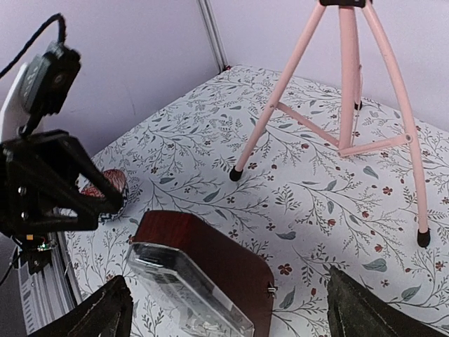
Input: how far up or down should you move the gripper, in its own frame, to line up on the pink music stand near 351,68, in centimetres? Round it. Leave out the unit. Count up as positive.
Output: 9
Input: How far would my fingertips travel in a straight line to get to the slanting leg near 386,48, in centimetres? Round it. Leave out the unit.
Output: 25
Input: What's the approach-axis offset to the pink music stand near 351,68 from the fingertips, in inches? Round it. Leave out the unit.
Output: 8
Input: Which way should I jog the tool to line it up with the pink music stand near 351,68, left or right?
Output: right
